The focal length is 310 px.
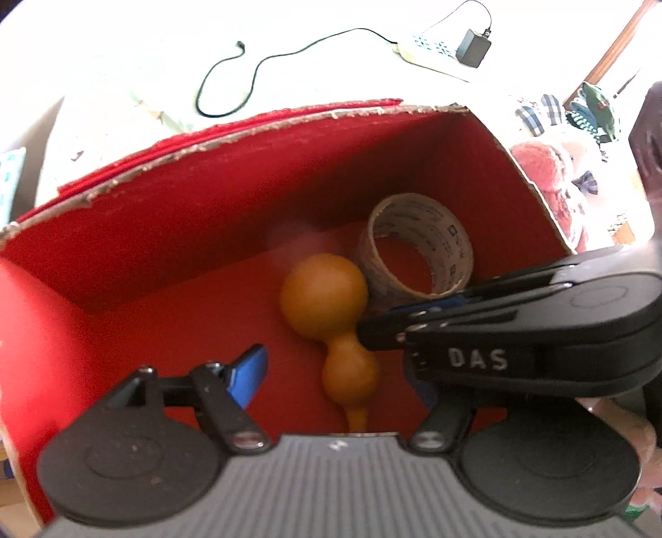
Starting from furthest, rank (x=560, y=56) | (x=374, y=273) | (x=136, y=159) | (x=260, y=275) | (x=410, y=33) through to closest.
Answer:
(x=560, y=56) → (x=410, y=33) → (x=260, y=275) → (x=374, y=273) → (x=136, y=159)

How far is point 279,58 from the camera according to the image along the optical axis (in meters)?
0.360

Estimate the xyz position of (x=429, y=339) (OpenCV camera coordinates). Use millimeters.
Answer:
(27, 20, 92)

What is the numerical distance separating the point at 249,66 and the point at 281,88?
7.5cm

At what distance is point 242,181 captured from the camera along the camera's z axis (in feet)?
0.485

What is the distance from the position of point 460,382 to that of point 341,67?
0.445m

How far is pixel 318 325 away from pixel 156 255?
11.0 cm

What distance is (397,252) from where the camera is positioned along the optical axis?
263mm

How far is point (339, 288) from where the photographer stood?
182 millimetres

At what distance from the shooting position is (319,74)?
0.358 meters

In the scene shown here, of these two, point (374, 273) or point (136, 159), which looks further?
point (374, 273)

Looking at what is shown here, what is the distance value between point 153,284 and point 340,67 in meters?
0.384

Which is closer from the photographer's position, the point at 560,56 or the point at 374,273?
the point at 374,273

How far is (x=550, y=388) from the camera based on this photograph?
0.057 m

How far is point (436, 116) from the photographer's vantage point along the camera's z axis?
168mm

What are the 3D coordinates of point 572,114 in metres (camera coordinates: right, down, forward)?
(0.897, -0.627, 0.819)

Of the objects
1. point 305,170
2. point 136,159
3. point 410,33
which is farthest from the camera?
point 410,33

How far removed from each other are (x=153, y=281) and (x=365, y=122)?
0.173m

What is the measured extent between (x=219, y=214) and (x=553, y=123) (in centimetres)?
36.3

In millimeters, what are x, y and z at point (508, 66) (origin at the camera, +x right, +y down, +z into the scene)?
(500, -622, 660)

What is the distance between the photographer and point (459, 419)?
0.068 metres

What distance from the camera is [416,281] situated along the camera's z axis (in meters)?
0.257
